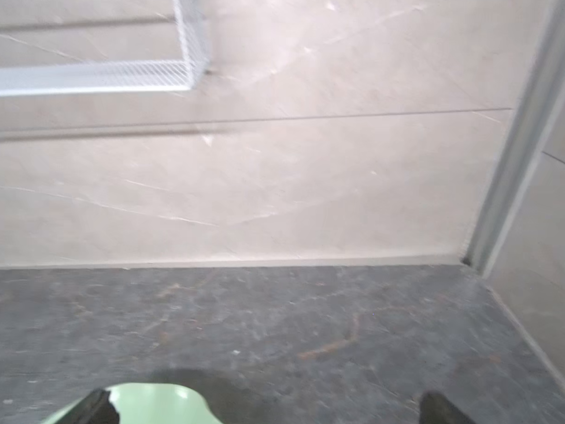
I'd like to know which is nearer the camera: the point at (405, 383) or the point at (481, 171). The point at (405, 383).
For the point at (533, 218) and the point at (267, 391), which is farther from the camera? The point at (533, 218).
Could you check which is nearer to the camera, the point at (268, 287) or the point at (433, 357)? The point at (433, 357).
